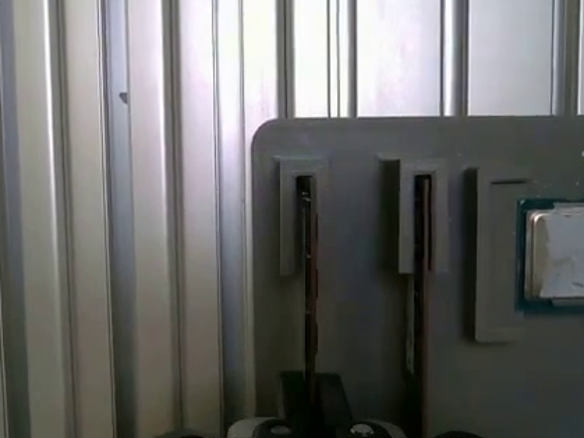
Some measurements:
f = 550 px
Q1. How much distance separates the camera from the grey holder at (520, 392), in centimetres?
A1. ~19.4 centimetres

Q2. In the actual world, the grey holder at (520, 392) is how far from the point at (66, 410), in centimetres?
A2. ~16.2 centimetres

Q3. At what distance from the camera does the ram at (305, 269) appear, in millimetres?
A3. ~178 millimetres

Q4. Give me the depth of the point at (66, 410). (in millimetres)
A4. ~197 millimetres

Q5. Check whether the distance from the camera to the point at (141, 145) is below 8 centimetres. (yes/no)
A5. No

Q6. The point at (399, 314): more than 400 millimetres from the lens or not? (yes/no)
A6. No

